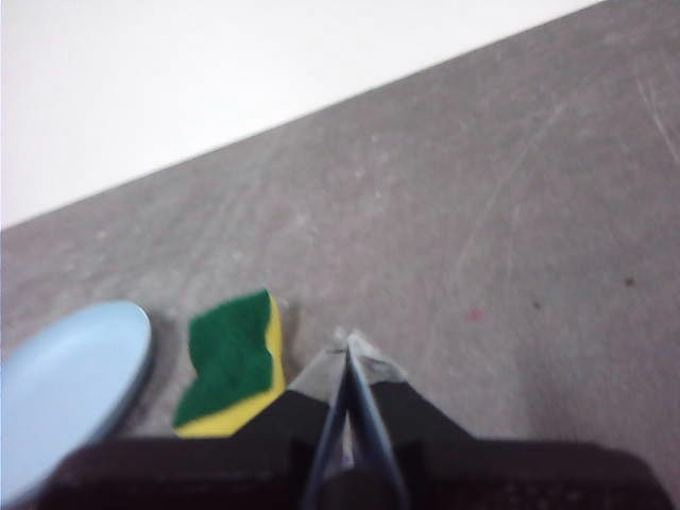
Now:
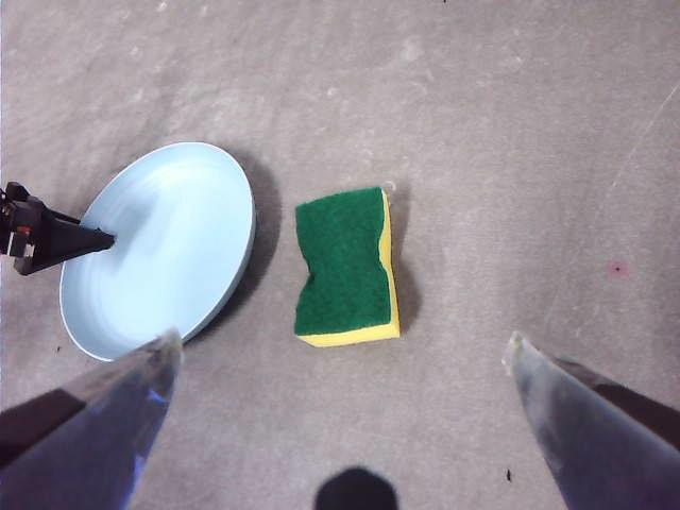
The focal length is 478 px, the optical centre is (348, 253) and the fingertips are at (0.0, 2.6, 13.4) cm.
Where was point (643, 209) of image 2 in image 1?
[486, 272]
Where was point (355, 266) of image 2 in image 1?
[240, 352]
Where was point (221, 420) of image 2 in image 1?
out of view
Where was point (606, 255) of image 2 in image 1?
[463, 309]
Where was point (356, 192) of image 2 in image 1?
[245, 297]
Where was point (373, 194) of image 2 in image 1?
[261, 296]
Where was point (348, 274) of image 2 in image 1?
[233, 359]
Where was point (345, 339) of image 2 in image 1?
[226, 419]
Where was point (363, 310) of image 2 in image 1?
[244, 383]
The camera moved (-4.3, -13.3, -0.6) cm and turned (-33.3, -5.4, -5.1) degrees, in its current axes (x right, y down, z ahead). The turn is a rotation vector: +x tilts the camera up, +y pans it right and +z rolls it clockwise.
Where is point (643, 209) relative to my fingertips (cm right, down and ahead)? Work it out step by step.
Same point in image 1: (486, 272)
Lens distortion: small
Corrected for the turn = (486, 272) rotated by (33.3, 5.4, 5.1) degrees = (576, -21)
Parallax in y = -21 − 209 = -230 px
Pixels from centre = -21 − 253 = -274 px
Depth = (focal length × move down − pixels from centre × move ahead) / parallax = (478 × (-13.3) − (-274) × (-0.6)) / (-230) = (-6357.4 − 164.4) / (-230) = -6521.8 / (-230) = 28.4 cm
Right of the camera ≈ 17.4 cm
Down from the camera ≈ -2.6 cm
Offset = (right, down, depth) − fingertips = (17.4, -2.6, 28.4) − (0.0, 2.6, 13.4) = (17.4, -5.2, 15.0) cm
Is that point where the fingertips would close? no
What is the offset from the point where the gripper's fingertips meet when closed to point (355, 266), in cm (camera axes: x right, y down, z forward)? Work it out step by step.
Same point in image 1: (240, 352)
Lens distortion: small
Corrected for the turn = (240, 352) rotated by (33.3, 5.4, 5.1) degrees = (287, 56)
Parallax in y = 56 − 266 = -210 px
Pixels from centre = 56 − 253 = -197 px
Depth = (focal length × move down − pixels from centre × move ahead) / parallax = (478 × (-13.3) − (-197) × (-0.6)) / (-210) = (-6357.4 − 118.2) / (-210) = -6475.6 / (-210) = 30.8 cm
Right of the camera = (x − centre x) × depth / focal length = (355 − 348) × 30.8 / 478 = 0.5 cm
Down from the camera = (y − centre y) × depth / focal length = (266 − 253) × 30.8 / 478 = 0.8 cm
Offset = (right, down, depth) − fingertips = (0.5, 0.8, 30.8) − (0.0, 2.6, 13.4) = (0.5, -1.8, 17.4) cm
Is that point where the fingertips would close? no
